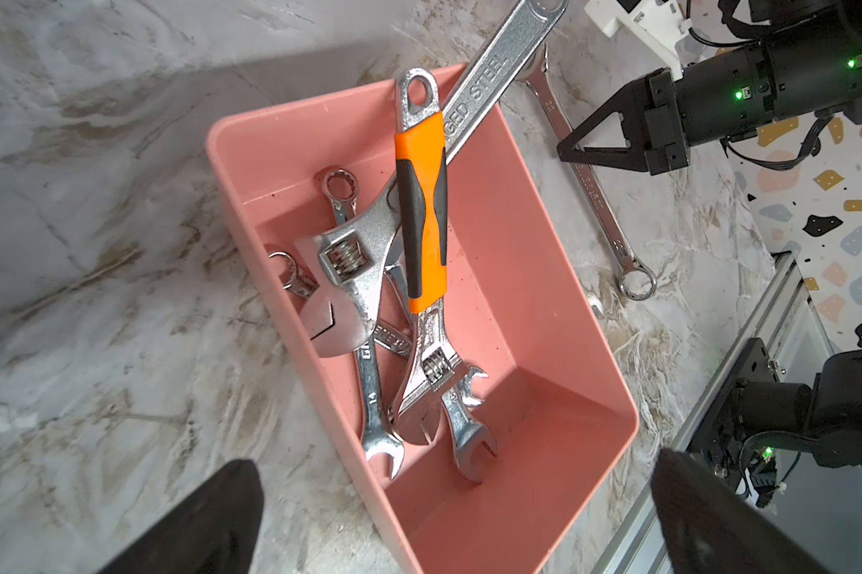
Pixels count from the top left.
**Along the gripper's pointing direction, how far is the fingertip plane from the long adjustable wrench located at column 345, row 253 in cm? No need to be exact. Spell it out.**
fourteen centimetres

**You're looking through the wrist camera. How would you move to aim straight at the salmon-pink storage box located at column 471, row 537 in cm? No need to be exact. Spell it out.**
right: one centimetre, down: fifteen centimetres

**What lateral offset separates the long adjustable wrench located at column 345, row 253 from the gripper's fingertips in cm? No need to be exact. Spell it out.**
left: six centimetres

**Compute the depth of the salmon-pink storage box in camera coordinates. Use cm. No need to be exact. Spell it out.**
twenty-three centimetres

